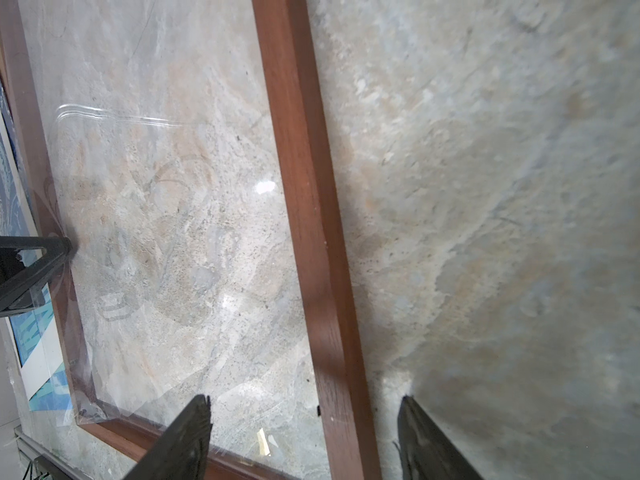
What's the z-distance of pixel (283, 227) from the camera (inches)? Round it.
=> Around 5 in.
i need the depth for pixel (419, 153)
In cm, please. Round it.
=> It's 9 cm away.
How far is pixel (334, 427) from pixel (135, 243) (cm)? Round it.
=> My estimate is 19 cm.
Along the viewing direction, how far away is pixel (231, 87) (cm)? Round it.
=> The depth is 14 cm.
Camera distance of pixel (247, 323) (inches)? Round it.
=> It's 6 in away.
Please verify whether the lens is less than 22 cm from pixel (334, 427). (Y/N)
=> Y
